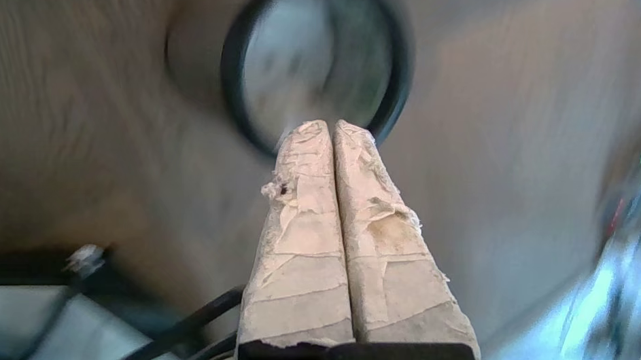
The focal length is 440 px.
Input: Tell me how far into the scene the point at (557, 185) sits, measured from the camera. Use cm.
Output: 120.5 cm
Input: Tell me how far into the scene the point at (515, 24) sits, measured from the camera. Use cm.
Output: 97.6 cm
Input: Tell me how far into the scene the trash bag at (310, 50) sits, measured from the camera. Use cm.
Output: 55.1 cm
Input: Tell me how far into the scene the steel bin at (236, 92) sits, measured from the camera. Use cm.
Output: 41.1 cm
